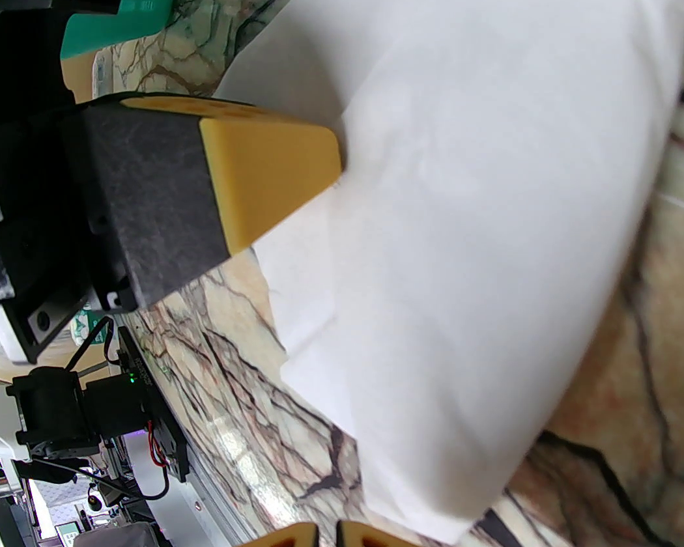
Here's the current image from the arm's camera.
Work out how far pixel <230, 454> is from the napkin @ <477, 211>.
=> Roughly 22.6 centimeters
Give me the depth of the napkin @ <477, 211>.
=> Roughly 8.7 centimeters
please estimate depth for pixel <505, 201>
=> Roughly 8.1 centimeters
